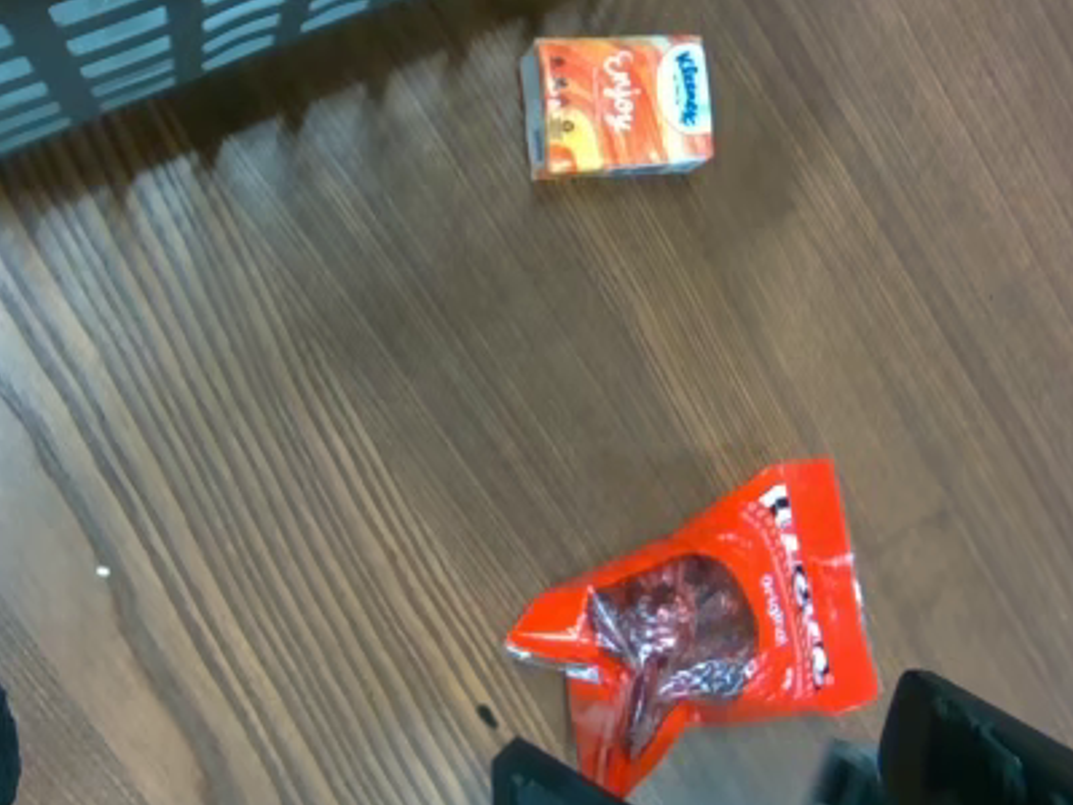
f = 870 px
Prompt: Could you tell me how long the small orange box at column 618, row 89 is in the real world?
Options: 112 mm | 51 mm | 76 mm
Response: 76 mm

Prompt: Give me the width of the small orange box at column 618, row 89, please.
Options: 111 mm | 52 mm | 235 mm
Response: 52 mm

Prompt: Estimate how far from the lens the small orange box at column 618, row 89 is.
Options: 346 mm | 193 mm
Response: 346 mm

